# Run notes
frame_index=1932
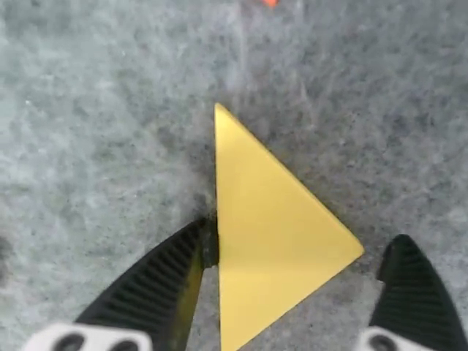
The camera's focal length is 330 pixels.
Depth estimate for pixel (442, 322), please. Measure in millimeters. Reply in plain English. Around 79 mm.
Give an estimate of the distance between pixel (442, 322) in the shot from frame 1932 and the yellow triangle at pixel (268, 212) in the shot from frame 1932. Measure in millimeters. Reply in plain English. Straight line: 55 mm.
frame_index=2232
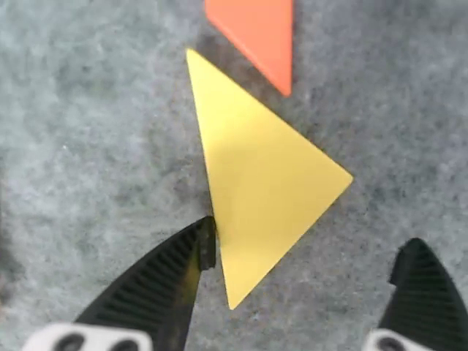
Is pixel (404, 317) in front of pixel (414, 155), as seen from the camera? Yes
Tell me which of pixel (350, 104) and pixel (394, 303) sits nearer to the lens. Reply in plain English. I'd say pixel (394, 303).
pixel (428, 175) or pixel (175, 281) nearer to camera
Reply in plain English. The closer one is pixel (175, 281).
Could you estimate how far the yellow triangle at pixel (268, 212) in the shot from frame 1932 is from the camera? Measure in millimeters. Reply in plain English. Somewhere near 109 mm.
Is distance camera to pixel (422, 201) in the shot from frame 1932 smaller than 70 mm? No
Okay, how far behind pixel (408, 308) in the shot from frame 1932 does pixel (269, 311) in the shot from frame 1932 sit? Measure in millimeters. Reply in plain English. About 40 mm further away.
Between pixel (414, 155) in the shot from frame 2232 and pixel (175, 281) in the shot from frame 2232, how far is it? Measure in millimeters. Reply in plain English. About 95 mm, straight-line.
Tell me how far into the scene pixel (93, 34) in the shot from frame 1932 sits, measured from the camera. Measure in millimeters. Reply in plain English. Approximately 95 mm.
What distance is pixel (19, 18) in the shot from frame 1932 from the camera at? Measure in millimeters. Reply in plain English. 94 mm.
